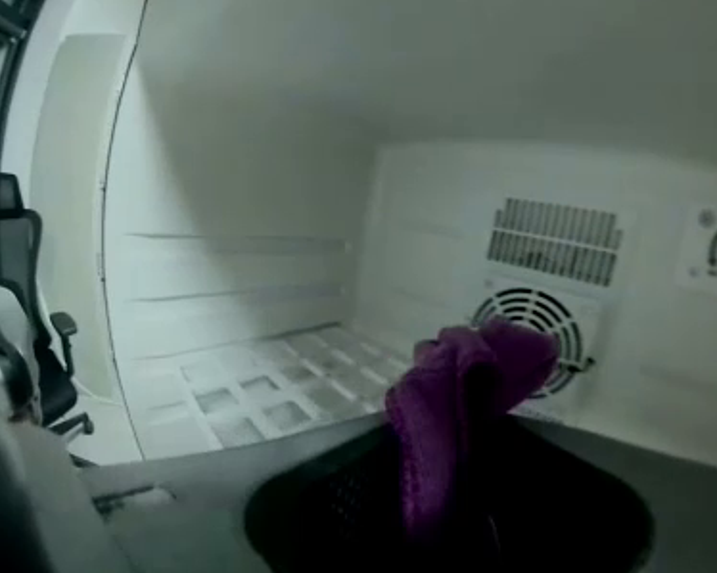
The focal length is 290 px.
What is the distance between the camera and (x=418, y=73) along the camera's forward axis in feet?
0.376

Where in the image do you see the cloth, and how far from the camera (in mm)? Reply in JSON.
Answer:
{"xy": [457, 401], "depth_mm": 77}

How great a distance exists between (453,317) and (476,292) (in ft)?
0.093

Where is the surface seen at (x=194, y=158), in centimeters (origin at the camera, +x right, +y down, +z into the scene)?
(-10.6, -7.7, 17.4)

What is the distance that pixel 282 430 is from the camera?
160 millimetres

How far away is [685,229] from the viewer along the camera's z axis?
0.285ft

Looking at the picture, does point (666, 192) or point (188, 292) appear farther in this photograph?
point (188, 292)

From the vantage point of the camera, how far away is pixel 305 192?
0.230 meters

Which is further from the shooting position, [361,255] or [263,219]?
[361,255]

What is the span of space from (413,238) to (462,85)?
13.4cm

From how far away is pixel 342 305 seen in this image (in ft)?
0.960

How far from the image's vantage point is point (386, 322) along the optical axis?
26.7cm

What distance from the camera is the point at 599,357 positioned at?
0.424 feet

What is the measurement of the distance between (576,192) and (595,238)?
0.102 ft

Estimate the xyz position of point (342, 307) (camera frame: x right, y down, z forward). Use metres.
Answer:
(-0.016, 0.021, 0.293)

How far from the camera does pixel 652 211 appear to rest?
0.100 m

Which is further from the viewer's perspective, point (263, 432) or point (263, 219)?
point (263, 219)

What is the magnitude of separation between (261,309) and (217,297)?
1.45 inches

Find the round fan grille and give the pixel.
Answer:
(533, 324)
